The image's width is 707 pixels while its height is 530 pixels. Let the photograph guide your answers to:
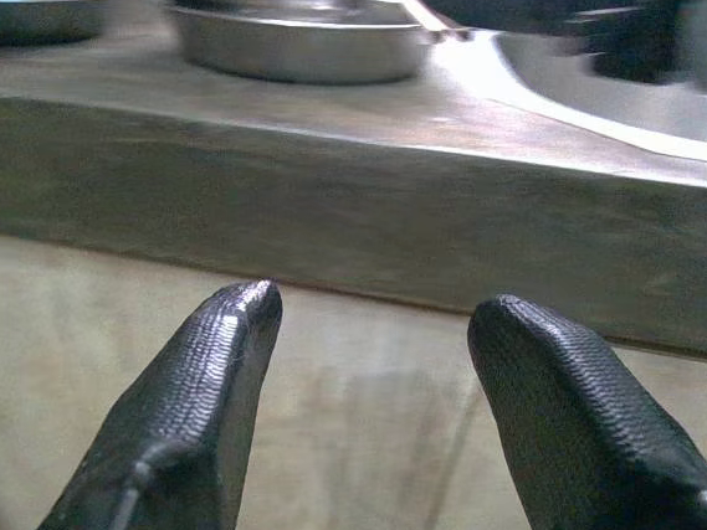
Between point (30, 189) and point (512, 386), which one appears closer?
point (512, 386)

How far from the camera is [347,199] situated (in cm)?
21.8

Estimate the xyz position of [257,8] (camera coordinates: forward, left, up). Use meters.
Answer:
(0.262, 0.050, 0.136)

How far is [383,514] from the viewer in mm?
389

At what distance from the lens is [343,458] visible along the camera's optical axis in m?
0.356

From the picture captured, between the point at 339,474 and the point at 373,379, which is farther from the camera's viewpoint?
the point at 339,474

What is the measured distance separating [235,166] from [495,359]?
0.516 feet

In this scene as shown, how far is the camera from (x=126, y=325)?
1.036 feet

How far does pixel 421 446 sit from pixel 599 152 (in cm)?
21.4

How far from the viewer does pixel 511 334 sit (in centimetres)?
8.9

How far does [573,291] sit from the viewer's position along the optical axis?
22.4 centimetres

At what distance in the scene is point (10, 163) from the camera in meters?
0.236

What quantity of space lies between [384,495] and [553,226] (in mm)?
255

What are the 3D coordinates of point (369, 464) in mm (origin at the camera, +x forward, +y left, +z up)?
(356, -11, -140)

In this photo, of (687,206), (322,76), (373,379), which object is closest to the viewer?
(687,206)

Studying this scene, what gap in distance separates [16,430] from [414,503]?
1.076 feet

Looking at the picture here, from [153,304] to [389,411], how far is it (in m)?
0.159

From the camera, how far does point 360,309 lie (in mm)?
272

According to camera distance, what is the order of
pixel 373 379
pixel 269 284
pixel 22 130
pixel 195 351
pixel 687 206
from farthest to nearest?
pixel 373 379
pixel 22 130
pixel 687 206
pixel 269 284
pixel 195 351

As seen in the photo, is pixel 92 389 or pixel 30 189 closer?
pixel 30 189

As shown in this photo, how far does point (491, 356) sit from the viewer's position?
0.096 meters

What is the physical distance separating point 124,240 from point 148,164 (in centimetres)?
4.8

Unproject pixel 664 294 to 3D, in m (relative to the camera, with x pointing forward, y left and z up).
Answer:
(0.219, -0.133, -0.013)
